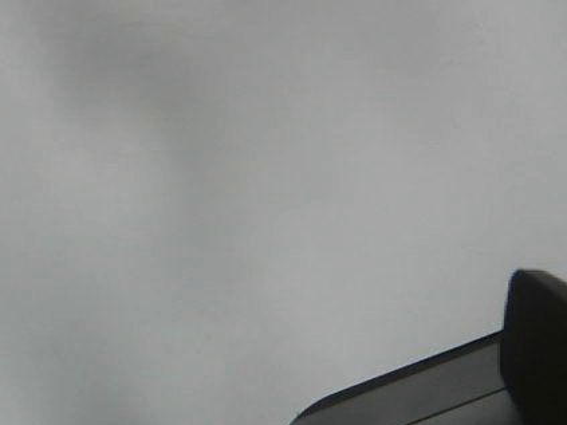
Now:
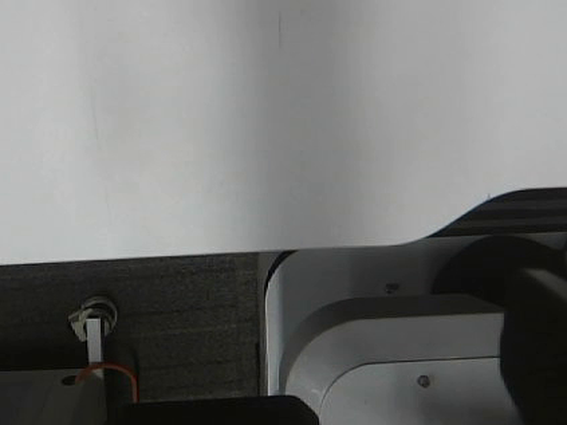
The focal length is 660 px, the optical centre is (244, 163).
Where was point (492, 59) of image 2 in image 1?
[247, 303]
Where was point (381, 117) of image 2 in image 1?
[171, 382]
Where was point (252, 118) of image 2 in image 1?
[60, 424]
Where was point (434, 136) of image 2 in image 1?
[224, 379]
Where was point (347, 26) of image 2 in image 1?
[110, 324]
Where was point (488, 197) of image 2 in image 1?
[292, 410]
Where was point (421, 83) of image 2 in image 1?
[194, 344]
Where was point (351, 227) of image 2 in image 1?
out of view
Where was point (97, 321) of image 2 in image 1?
hidden
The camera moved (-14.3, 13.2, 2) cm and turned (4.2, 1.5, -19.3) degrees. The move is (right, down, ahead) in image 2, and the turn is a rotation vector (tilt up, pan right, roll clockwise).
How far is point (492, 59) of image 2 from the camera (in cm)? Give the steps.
In image 1: (247, 303)
Lens distortion: small
Corrected for the turn = (247, 303) rotated by (-4.2, -1.5, 19.3) degrees = (174, 344)
Parallax in x = 174 - 492 = -318 px
Pixels from centre = 174 - 244 = -70 px
Depth = (focal length × move right - pixels from centre × move ahead) / parallax = (660 × (-14.3) - (-70) × 2) / (-318) = (-9438 - (-140)) / (-318) = -9298 / (-318) = 29.2 cm
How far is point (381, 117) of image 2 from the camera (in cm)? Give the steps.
In image 1: (171, 382)
Lens distortion: small
Corrected for the turn = (171, 382) rotated by (-4.2, -1.5, 19.3) degrees = (73, 396)
Parallax in x = 73 - 381 = -308 px
Pixels from centre = 73 - 244 = -171 px
Depth = (focal length × move right - pixels from centre × move ahead) / parallax = (660 × (-14.3) - (-171) × 2) / (-308) = (-9438 - (-342)) / (-308) = -9096 / (-308) = 29.5 cm
